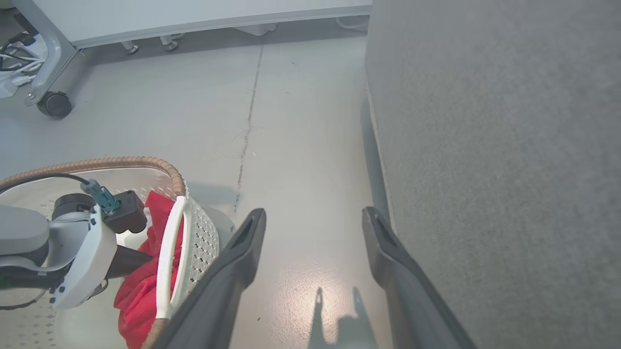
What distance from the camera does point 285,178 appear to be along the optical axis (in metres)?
0.397

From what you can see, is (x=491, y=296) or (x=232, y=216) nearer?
(x=491, y=296)

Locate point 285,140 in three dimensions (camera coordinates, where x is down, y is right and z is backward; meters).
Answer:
(-0.060, -0.044, -0.436)

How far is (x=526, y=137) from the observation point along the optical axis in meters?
0.088

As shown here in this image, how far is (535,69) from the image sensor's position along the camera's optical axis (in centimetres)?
8.6

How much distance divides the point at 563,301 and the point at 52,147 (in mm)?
749

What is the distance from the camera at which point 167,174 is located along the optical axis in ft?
0.816

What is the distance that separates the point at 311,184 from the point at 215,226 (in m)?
0.163

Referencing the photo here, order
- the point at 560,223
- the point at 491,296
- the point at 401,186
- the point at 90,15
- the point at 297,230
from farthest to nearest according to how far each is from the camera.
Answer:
the point at 90,15
the point at 297,230
the point at 401,186
the point at 491,296
the point at 560,223

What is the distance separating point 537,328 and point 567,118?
2.90 inches

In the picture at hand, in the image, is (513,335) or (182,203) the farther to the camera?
(182,203)

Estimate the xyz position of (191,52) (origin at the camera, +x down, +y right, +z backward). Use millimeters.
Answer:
(-306, -298, -596)

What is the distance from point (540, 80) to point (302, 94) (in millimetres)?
435

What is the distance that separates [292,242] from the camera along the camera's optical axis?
1.129ft

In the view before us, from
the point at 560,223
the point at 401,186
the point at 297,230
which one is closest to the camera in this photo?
the point at 560,223

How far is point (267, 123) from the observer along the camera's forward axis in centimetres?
45.8

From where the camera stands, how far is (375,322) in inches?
11.31

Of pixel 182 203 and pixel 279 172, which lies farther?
pixel 279 172

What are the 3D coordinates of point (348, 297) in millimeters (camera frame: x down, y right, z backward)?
(160, 49, -303)

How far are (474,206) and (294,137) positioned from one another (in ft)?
1.144

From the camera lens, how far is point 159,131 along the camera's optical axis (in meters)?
0.474

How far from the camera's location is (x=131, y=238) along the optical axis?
0.360 m

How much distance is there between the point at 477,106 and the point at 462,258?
77 mm
